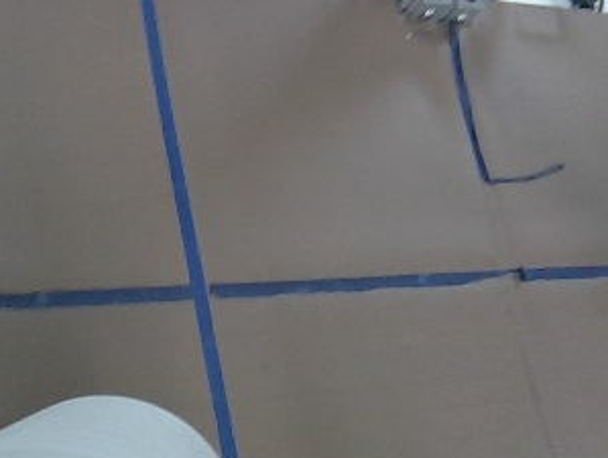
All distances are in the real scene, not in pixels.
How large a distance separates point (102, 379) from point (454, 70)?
386mm

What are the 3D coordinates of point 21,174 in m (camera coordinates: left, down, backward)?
(0.168, -0.033, -0.552)

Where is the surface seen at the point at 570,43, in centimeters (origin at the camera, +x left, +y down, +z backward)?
(-22.0, -15.3, -83.4)

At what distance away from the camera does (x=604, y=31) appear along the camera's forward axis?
2.834 ft

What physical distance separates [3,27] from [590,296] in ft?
1.50

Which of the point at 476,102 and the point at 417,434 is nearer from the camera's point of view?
the point at 417,434

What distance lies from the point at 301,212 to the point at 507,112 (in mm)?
219

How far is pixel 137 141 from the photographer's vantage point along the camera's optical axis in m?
0.60

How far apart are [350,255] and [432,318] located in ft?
0.23

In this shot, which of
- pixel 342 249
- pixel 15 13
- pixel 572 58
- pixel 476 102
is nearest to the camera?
pixel 15 13

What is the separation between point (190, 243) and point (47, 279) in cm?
9.6

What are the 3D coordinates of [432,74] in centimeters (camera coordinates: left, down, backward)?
(-9.5, -11.6, -74.4)

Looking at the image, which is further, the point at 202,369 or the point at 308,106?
the point at 308,106

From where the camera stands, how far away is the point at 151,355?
541 millimetres

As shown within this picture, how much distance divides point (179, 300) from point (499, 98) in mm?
334

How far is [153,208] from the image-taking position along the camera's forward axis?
0.58 meters

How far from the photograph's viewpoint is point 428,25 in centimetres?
76.3

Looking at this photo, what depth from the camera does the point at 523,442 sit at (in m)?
0.64

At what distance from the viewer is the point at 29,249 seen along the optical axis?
1.753ft

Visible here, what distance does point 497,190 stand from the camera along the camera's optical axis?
2.383 ft

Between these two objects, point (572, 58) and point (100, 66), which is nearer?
point (100, 66)

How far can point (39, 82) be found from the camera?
0.58 meters

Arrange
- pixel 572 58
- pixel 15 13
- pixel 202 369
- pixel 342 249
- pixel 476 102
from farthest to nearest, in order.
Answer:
1. pixel 572 58
2. pixel 476 102
3. pixel 342 249
4. pixel 15 13
5. pixel 202 369
